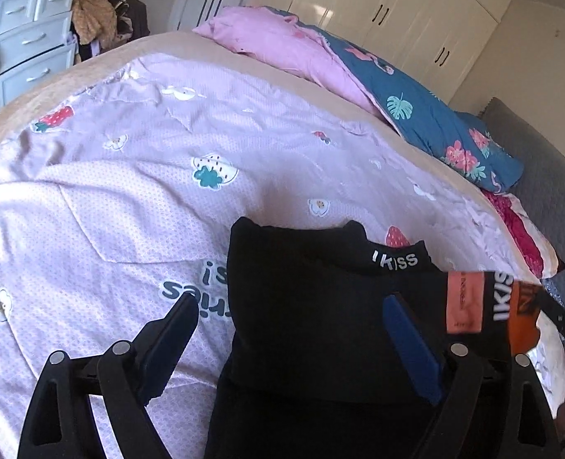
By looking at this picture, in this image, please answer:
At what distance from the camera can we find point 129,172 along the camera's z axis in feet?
0.784

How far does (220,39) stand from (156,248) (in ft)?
3.559

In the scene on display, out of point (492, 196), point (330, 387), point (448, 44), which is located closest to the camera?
point (330, 387)

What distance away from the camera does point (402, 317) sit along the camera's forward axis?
0.090 meters

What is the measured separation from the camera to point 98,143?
260 mm

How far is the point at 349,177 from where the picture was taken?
45.0cm

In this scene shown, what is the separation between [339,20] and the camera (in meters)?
1.777

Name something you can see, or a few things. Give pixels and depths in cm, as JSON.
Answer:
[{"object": "teal floral quilt", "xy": [434, 120], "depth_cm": 85.6}, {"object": "pink pillow", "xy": [290, 50], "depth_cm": 86.6}]

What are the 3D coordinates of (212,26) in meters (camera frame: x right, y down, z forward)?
(-0.317, -0.903, 0.834)

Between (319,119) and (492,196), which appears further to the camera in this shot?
(492,196)

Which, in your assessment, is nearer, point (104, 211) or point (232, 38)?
point (104, 211)

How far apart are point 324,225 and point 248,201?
4.17 inches

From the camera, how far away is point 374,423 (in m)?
0.164

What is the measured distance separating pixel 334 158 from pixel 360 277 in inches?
10.96

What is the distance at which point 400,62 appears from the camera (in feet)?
6.621

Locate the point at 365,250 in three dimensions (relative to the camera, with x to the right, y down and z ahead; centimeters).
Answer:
(10.8, 2.7, 32.1)

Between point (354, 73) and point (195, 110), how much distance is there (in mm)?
808

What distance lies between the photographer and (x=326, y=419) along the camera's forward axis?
0.163m
